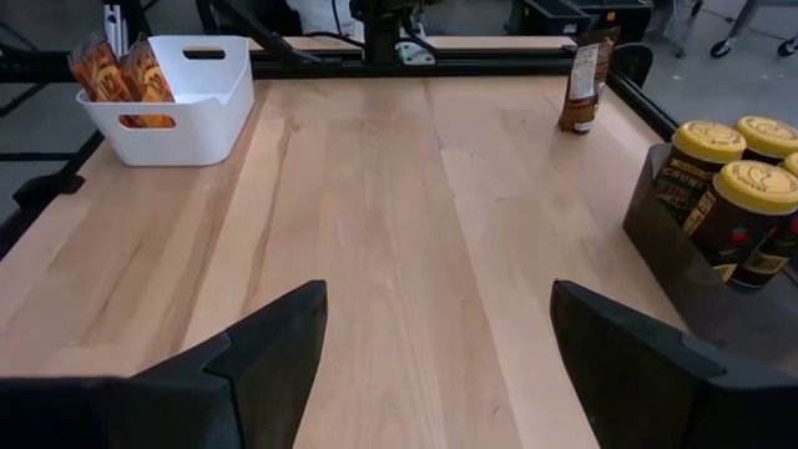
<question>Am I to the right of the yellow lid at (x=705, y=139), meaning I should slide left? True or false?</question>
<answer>False.</answer>
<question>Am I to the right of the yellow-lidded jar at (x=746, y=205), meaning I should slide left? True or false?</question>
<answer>False.</answer>
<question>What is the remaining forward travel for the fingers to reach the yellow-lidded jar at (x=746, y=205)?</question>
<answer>The yellow-lidded jar at (x=746, y=205): 16.8 centimeters.</answer>
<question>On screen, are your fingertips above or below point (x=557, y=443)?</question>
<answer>The fingertips appear above point (x=557, y=443) in the 2D image.</answer>
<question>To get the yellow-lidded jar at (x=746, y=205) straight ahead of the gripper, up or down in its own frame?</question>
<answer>The gripper should go down.</answer>
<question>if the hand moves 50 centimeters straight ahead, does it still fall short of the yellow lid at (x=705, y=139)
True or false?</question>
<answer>False.</answer>
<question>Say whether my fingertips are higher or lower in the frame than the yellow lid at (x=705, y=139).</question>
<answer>The fingertips are lower in the frame.</answer>
